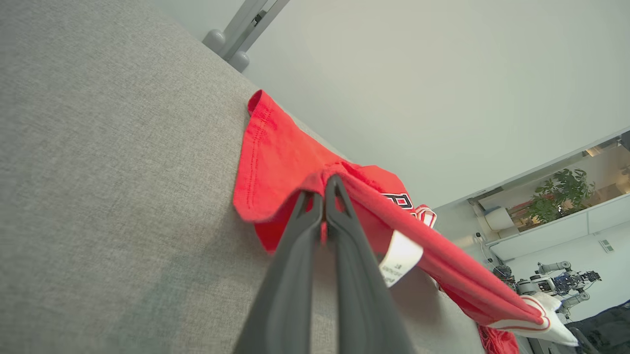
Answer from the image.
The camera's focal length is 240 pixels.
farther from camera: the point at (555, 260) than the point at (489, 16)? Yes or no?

yes

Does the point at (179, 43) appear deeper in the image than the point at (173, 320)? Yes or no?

yes

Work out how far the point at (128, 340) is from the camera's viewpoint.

10.9 centimeters

